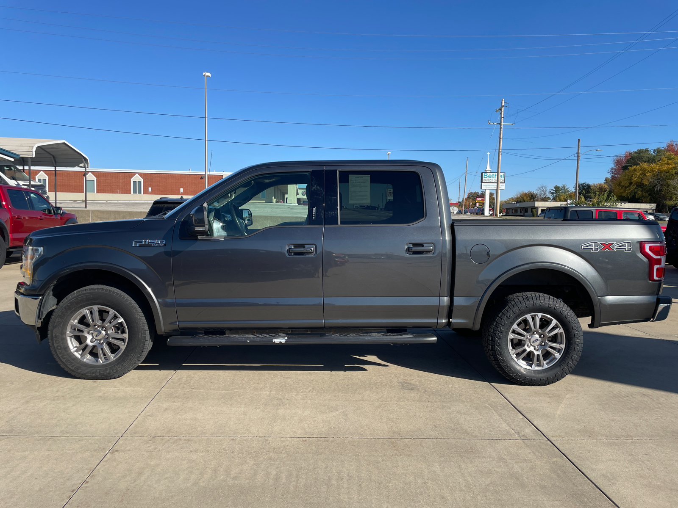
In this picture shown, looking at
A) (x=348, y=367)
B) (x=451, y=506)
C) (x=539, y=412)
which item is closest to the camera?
(x=451, y=506)

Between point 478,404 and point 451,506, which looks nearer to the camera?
point 451,506

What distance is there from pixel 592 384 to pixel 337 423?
258cm

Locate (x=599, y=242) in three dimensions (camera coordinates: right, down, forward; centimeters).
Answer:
(238, -11, 428)

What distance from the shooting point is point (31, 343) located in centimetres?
555

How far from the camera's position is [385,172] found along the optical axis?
14.8 ft

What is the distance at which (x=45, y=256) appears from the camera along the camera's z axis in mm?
4293

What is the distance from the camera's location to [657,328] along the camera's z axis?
6.70m

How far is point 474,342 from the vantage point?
5984mm

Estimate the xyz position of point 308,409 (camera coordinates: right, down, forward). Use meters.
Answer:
(-0.25, 1.27, 3.82)

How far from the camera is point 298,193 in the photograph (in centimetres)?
450

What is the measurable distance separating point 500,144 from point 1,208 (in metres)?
46.1

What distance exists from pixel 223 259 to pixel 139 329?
1.01 meters

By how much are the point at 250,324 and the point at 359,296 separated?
1040 mm

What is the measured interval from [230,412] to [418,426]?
1.48 metres

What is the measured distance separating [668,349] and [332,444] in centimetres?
460

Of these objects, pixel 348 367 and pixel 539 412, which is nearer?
pixel 539 412

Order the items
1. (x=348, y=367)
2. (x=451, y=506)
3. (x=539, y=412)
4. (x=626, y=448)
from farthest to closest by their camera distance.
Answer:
(x=348, y=367), (x=539, y=412), (x=626, y=448), (x=451, y=506)

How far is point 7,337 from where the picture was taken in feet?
19.0

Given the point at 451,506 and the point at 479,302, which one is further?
the point at 479,302

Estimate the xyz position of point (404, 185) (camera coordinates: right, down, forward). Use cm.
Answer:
(62, -65, 447)

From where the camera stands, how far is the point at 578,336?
14.0ft

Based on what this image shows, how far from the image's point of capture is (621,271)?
4.30 m
